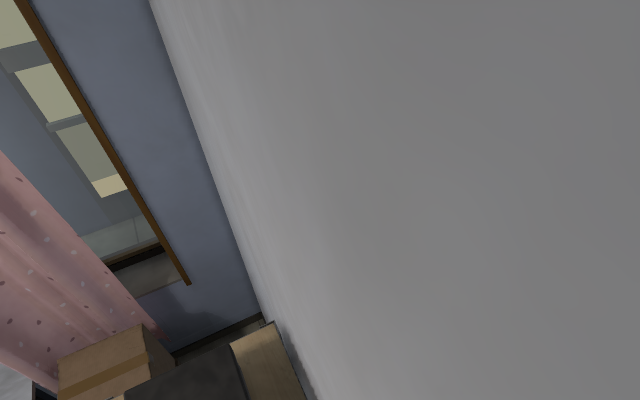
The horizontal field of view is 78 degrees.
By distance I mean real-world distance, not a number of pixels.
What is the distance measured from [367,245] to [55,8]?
121.6 centimetres

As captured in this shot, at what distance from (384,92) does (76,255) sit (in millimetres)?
1652

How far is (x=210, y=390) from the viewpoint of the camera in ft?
2.31

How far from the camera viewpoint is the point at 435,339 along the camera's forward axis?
0.13 metres

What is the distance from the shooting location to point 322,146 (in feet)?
0.53

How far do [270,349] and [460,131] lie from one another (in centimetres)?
87.0

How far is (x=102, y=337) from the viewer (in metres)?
1.81

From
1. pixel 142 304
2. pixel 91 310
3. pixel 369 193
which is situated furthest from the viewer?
pixel 142 304

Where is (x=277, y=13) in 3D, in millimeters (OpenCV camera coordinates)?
(-16, -72, 153)

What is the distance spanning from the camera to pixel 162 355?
5.838 feet

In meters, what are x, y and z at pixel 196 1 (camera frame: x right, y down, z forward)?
(-0.101, -0.163, 0.324)

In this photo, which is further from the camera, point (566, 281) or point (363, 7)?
point (363, 7)

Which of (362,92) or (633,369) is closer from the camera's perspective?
(633,369)

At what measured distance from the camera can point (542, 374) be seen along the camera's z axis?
8.3 cm

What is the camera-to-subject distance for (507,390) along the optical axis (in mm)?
98

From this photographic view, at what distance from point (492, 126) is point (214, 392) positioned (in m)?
0.75

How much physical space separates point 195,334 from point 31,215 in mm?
1291

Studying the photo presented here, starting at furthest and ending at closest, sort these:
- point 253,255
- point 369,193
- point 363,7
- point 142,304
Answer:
point 142,304 > point 253,255 > point 369,193 > point 363,7

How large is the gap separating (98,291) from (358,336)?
65.70 inches

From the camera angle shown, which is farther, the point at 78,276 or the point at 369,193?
the point at 78,276

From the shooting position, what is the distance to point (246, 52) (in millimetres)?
226

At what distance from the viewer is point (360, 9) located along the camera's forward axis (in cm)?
9.6

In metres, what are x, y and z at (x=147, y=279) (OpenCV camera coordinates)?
(-0.837, 0.386, 1.917)
